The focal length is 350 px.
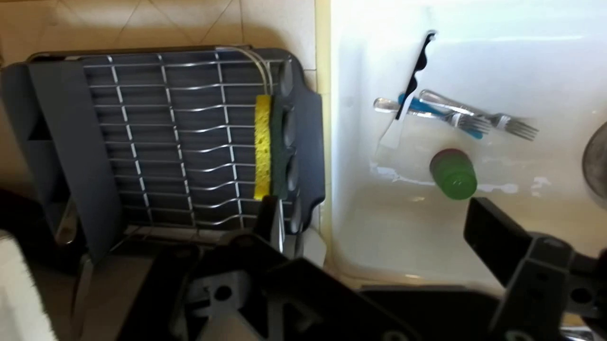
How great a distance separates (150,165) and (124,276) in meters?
0.215

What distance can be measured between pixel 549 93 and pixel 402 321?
682 mm

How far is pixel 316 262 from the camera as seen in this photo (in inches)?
21.29

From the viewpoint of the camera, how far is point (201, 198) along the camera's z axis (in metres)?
0.564

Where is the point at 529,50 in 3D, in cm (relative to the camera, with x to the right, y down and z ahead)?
(37.3, -20.3, 58.1)

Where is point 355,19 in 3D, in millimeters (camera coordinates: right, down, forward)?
(85, -263, 599)

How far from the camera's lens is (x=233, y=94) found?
487mm

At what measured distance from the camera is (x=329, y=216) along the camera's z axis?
60.1cm

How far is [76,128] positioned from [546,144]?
779 millimetres

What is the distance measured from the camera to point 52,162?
1.632 ft

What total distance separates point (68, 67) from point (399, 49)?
52.3 cm

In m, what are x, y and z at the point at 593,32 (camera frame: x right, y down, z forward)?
(0.457, -0.221, 0.554)

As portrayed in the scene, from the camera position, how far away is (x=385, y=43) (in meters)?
0.622

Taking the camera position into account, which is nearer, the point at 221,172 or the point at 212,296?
the point at 212,296

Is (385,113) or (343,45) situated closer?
(343,45)

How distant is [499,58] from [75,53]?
0.678 m

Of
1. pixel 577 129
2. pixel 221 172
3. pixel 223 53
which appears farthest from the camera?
pixel 577 129

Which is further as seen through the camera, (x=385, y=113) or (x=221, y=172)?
(x=385, y=113)

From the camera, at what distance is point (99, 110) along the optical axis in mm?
541

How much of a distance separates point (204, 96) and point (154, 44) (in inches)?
5.05

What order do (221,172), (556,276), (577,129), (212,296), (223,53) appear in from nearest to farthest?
(556,276)
(212,296)
(223,53)
(221,172)
(577,129)

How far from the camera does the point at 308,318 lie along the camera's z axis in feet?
0.270

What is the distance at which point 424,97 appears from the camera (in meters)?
0.645
